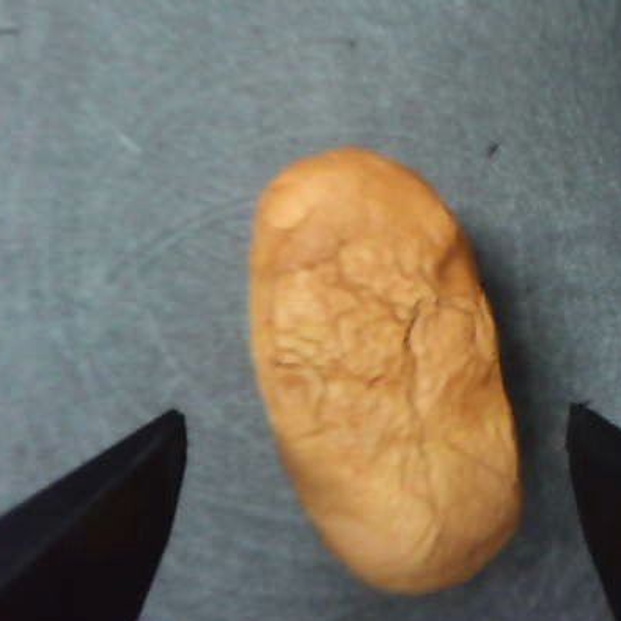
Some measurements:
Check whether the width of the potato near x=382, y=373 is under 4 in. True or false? True
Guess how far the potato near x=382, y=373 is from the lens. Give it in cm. Approx. 13.7 cm
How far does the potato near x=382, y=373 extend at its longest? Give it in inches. Approx. 3.6 in
